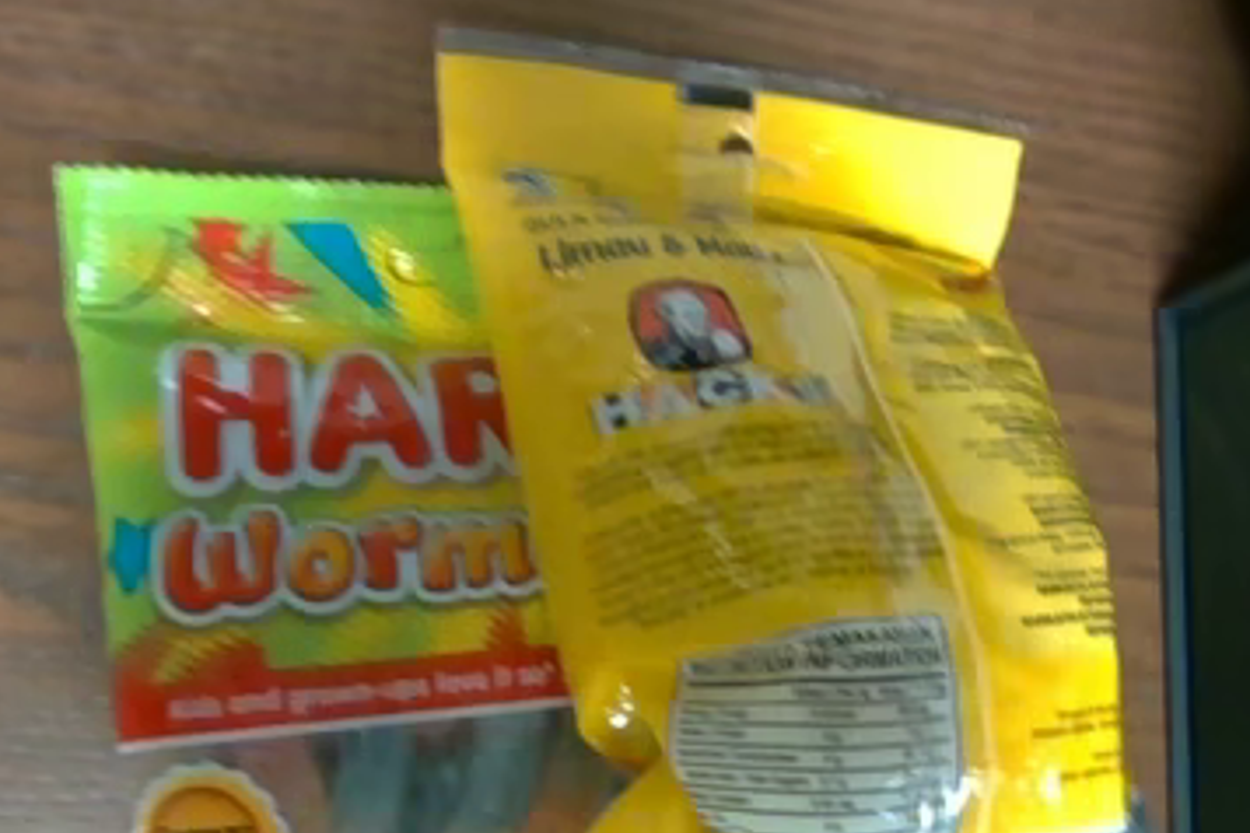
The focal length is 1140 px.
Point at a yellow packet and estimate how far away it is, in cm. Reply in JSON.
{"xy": [821, 544], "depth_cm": 15.0}
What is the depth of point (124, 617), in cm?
17.2
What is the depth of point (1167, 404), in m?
0.230
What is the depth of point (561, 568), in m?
0.164
